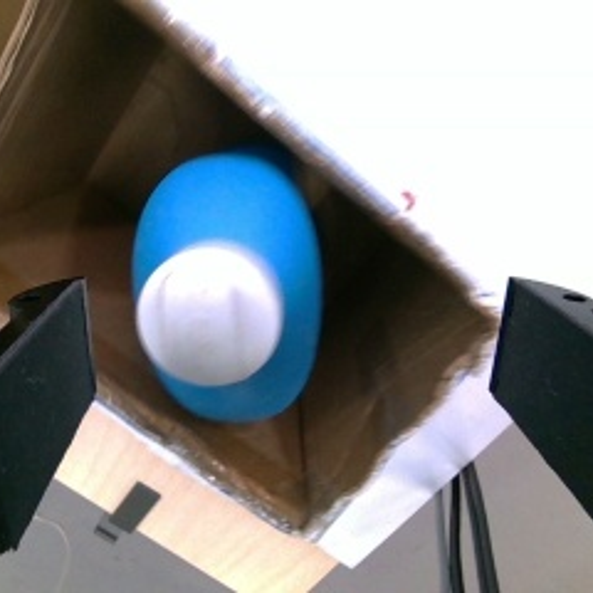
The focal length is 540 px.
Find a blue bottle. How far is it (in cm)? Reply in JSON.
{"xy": [226, 248], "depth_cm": 11.9}
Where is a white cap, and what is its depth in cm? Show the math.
Pixel: (208, 300)
Edge pixels: (137, 313), (282, 313)
Apparent span = 282 - 137 = 145 px
Physical span ≈ 3.2 cm
Depth = focal length * physical span / apparent span = 540 * 3.2 / 145 = 11.9 cm
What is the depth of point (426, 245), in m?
0.14
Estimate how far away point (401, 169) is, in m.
0.29
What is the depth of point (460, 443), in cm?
33.8
